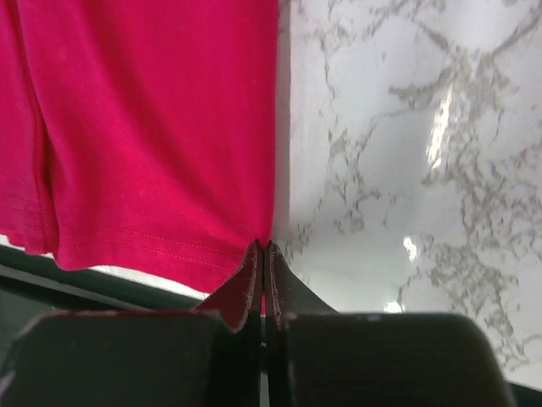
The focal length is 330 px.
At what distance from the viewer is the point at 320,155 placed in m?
0.129

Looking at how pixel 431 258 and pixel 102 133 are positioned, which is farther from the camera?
pixel 102 133

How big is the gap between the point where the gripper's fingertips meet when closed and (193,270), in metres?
0.039

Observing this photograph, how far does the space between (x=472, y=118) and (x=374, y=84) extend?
3.4 centimetres

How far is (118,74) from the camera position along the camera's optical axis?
0.137 meters

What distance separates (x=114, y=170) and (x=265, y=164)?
3.02 inches

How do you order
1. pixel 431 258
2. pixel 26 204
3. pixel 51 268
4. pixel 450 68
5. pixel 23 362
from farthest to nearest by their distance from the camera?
1. pixel 51 268
2. pixel 26 204
3. pixel 431 258
4. pixel 450 68
5. pixel 23 362

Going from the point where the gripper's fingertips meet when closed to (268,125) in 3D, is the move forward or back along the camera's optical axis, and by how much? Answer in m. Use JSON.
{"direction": "back", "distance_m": 0.023}

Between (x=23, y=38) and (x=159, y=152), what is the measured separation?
81 millimetres

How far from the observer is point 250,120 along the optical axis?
0.411 ft

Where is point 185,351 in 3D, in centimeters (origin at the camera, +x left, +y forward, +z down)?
(0.8, 3.2, 1.4)

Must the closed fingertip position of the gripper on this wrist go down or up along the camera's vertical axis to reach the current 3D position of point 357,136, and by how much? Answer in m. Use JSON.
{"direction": "up", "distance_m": 0.046}

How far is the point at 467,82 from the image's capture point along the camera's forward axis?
104mm

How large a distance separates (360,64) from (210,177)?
2.86 inches

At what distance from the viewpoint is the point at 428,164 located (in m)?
0.117

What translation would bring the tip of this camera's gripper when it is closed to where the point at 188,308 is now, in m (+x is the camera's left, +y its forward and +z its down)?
(0.044, 0.038, 0.038)

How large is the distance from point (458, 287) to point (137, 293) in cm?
16.8

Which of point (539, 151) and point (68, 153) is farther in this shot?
point (68, 153)

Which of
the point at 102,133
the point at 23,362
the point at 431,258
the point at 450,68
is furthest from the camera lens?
the point at 102,133

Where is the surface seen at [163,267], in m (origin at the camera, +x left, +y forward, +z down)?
(0.054, 0.168, 0.032)

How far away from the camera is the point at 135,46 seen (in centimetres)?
13.1

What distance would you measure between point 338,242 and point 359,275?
18 millimetres

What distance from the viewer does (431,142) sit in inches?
4.50

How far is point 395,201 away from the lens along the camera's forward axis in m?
0.126

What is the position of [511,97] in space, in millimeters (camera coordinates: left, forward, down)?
(-75, 102, -33)

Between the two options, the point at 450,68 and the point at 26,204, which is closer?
the point at 450,68

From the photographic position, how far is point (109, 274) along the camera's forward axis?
197 mm
